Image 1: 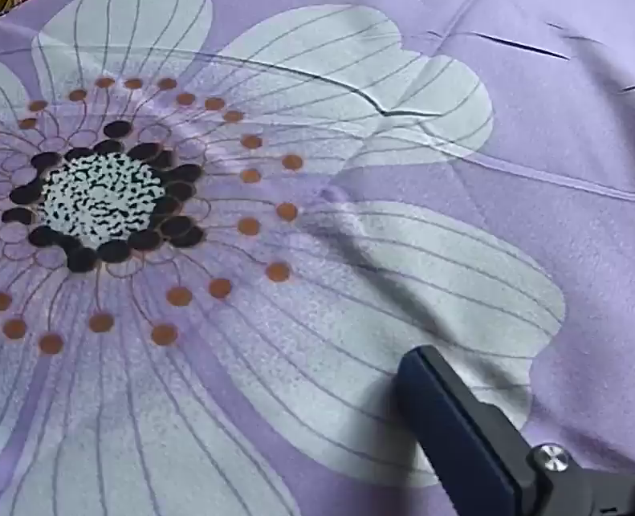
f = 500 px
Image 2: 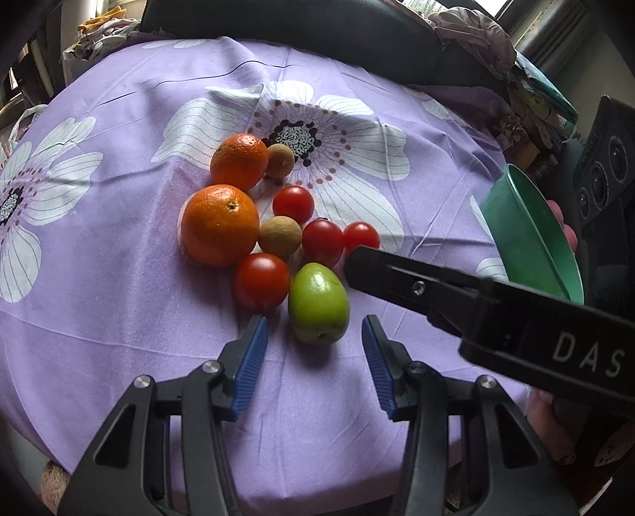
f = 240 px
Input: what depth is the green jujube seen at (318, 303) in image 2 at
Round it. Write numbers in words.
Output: twelve centimetres
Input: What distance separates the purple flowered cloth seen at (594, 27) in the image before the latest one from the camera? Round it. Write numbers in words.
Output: twenty-one centimetres
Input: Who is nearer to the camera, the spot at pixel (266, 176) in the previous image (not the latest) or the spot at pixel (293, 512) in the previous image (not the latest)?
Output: the spot at pixel (293, 512) in the previous image (not the latest)
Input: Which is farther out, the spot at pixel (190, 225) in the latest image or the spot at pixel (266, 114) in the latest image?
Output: the spot at pixel (266, 114) in the latest image
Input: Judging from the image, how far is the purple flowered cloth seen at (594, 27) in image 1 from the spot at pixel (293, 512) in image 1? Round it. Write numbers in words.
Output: twenty-six centimetres
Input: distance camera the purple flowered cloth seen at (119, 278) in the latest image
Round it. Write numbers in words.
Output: nine centimetres
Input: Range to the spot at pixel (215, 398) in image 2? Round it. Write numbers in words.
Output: six centimetres
